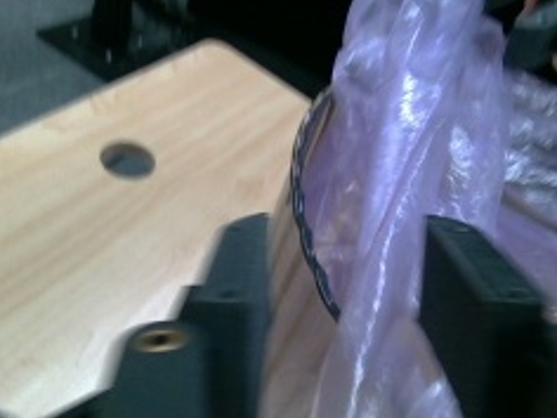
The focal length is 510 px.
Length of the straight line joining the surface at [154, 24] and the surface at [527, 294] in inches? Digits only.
71.5
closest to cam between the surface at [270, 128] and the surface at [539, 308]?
surface at [539, 308]
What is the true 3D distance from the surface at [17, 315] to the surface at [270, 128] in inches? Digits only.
12.9
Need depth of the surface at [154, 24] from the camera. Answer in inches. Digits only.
67.9
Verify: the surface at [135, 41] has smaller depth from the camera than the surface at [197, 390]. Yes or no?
No.
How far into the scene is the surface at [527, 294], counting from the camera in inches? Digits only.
2.9
